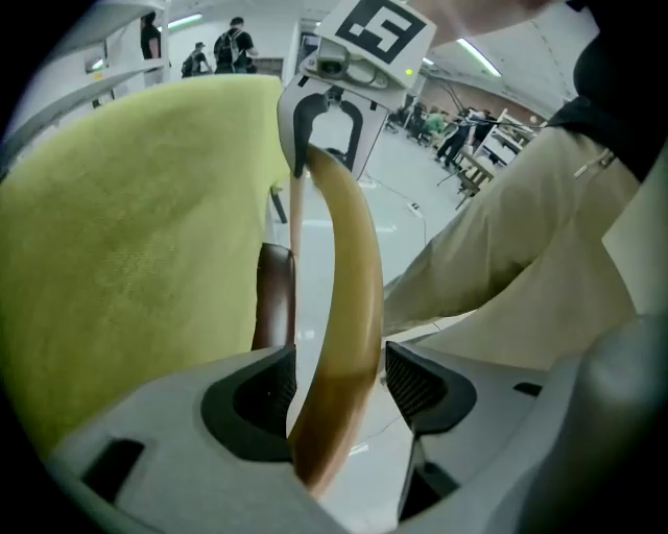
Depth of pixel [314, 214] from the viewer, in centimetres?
About 112.9 centimetres from the camera.
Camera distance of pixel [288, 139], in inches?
It's about 5.5 inches away.
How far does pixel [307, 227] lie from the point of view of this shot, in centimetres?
Depth: 105.4 centimetres.
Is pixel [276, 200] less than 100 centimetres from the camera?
yes
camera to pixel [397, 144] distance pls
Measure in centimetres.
Depth: 254.4 centimetres.
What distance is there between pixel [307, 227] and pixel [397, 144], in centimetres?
About 294.3 centimetres, straight-line.
